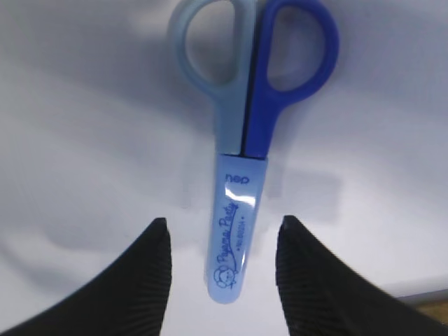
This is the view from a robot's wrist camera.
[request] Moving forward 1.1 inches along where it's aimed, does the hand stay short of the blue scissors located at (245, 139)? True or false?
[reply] False.
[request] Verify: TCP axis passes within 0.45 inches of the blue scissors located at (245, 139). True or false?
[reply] False.
